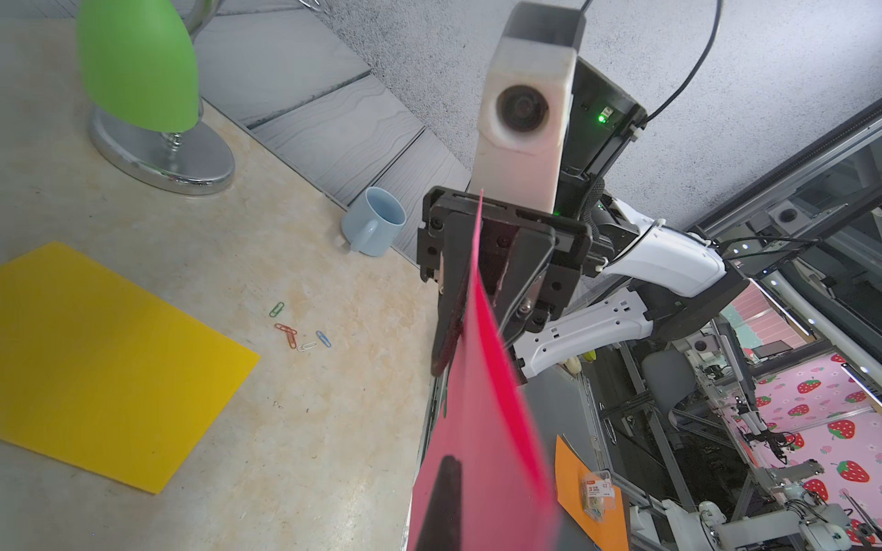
For alignment with the yellow paper sheet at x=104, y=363, the direction of travel is left.
Counting only the direction the gripper points, the yellow paper sheet is ahead of the jaw tips by 15.8 centimetres.
